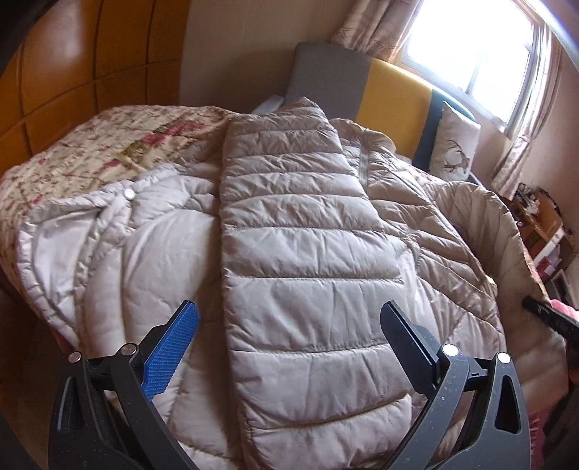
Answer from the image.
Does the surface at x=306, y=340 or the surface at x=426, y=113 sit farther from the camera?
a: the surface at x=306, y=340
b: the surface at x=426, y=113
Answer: b
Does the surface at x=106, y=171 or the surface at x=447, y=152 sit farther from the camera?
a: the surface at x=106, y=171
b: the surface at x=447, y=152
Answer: b
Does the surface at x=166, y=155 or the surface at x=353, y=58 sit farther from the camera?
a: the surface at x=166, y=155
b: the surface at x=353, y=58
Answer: b
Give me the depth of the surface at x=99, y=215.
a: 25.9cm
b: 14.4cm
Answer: b
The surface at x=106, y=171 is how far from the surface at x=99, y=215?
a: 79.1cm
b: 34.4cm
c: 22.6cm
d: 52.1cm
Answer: c
